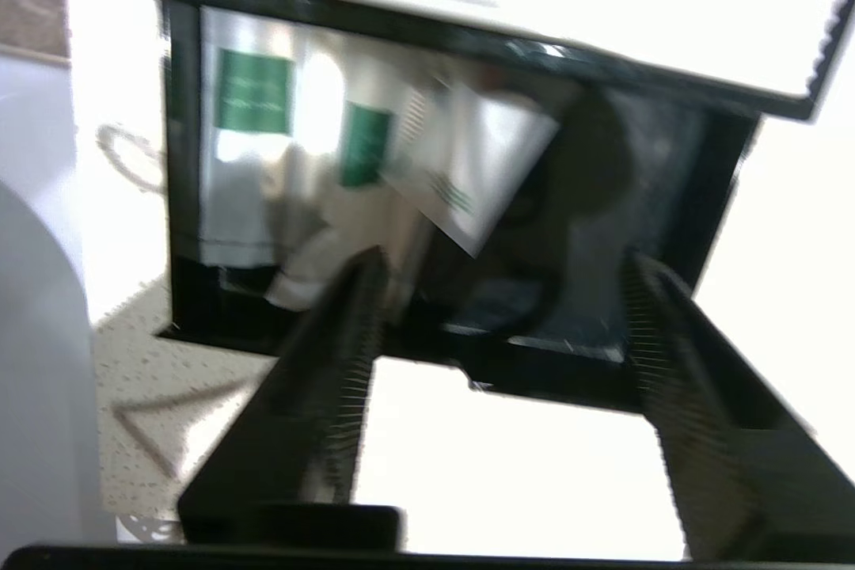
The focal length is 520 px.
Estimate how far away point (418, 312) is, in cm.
24.4
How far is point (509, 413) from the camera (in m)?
0.28
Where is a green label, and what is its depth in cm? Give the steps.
Position in the image: (252, 81)
Edges: (251, 132), (256, 55)
Size in pixels = √((256 - 251)² + (132 - 55)²) = 77 px
Actual size ≈ 2.8 cm
Depth = focal length × actual size / size in pixels = 520 × 2.8 / 77 = 18.9 cm
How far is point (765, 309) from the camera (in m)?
0.26
